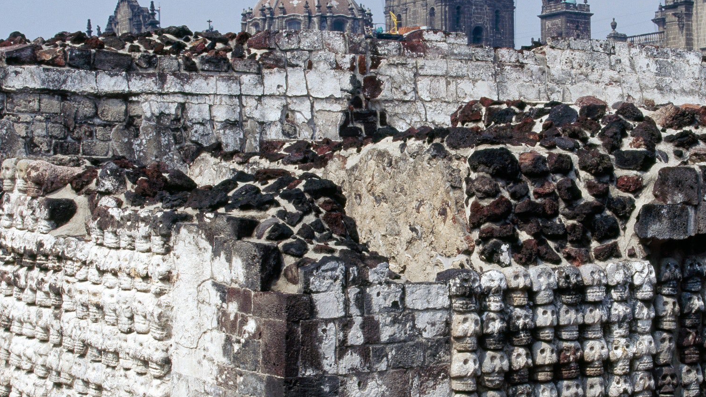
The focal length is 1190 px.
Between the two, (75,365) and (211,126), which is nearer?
(75,365)

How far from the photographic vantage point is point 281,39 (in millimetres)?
11842

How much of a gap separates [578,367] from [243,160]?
330 cm

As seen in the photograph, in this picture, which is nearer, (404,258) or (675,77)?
(404,258)

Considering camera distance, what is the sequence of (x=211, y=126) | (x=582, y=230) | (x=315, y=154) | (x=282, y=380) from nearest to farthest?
(x=282, y=380)
(x=582, y=230)
(x=315, y=154)
(x=211, y=126)

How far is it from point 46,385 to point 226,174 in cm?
200

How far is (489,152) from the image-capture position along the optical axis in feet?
19.9

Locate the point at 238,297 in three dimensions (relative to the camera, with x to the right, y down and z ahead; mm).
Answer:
(-513, 448, 5371)

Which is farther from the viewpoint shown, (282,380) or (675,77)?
(675,77)

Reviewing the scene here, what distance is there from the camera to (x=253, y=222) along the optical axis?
18.1 feet

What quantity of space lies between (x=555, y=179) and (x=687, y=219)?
751 mm

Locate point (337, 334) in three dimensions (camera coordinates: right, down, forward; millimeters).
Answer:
(-67, 600, 5235)

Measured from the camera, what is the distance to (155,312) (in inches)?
232

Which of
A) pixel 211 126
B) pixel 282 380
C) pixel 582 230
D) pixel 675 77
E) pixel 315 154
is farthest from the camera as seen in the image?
pixel 675 77

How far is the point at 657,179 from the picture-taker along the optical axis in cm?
631

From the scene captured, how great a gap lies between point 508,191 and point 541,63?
24.7ft

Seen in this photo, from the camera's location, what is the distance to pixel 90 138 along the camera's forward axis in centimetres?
1099

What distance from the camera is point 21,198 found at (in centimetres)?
734

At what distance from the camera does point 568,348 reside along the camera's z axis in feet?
19.0

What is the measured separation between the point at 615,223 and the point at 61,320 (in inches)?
123

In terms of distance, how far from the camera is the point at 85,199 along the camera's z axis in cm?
707

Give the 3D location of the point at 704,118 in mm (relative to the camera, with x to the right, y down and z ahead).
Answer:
(2052, -470, 6822)

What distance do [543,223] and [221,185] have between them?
167 centimetres
